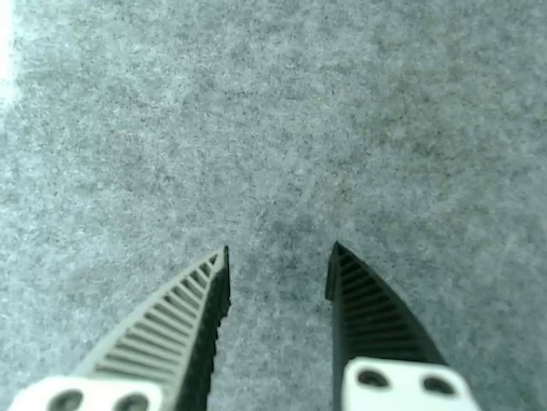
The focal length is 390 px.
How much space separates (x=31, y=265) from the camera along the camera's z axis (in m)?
0.158

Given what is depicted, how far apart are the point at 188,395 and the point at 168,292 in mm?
32

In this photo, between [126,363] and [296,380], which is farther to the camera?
[296,380]

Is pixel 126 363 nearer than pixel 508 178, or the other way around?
pixel 126 363

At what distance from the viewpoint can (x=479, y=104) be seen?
0.170 metres

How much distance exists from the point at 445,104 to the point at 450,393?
0.132 metres

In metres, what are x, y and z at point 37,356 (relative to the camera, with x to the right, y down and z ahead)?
(-0.094, 0.060, 0.154)

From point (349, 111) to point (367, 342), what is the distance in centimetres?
10.8

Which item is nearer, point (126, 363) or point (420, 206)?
point (126, 363)

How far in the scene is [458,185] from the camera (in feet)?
0.544

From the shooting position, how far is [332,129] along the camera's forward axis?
0.166m

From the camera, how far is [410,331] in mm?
90

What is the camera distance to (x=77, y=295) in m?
0.157

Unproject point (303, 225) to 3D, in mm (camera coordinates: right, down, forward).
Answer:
(13, 8, 162)

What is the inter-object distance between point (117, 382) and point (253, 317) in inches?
3.44

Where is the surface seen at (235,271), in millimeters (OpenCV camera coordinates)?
(-15, 27, 160)

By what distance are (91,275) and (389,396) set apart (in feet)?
0.424

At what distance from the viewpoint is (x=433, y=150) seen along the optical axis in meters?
0.167

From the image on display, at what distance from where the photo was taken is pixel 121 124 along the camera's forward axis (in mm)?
165

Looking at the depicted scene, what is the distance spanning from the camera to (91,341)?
156 millimetres

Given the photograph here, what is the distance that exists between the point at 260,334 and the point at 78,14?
0.158m
